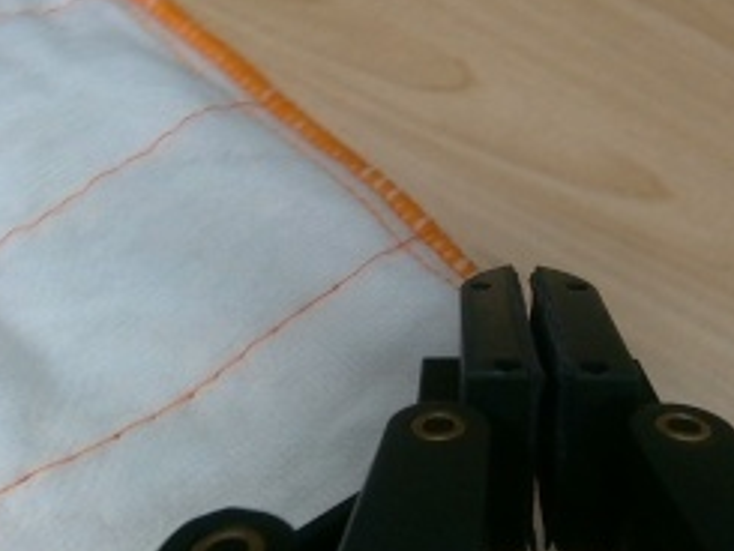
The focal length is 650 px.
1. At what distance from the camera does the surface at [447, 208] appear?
134 mm.
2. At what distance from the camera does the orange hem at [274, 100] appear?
145 mm.
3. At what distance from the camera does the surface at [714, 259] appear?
129 mm.
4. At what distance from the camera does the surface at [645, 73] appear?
151 mm.
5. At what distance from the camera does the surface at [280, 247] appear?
111 mm.
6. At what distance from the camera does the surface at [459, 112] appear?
145 mm.
